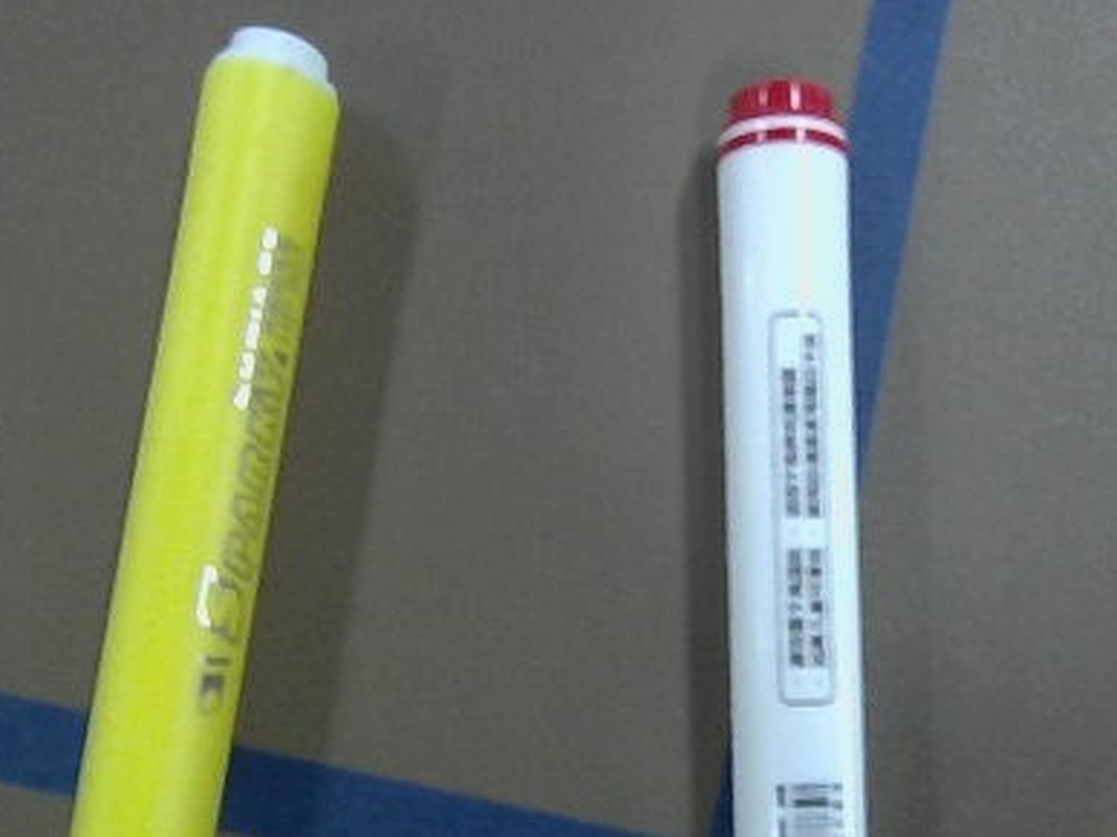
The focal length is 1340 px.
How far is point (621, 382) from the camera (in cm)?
16.5
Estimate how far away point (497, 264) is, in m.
0.17
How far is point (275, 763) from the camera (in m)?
0.16
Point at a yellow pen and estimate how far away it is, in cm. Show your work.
Location: (177, 642)
Opposite edges: (111, 604), (250, 628)
Size in the image = √((250 − 111)² + (628 − 604)²) = 141 px
Actual size ≈ 1.5 cm
Distance from the camera = focal length × actual size / size in the image = 1340 × 1.5 / 141 = 14.3 cm
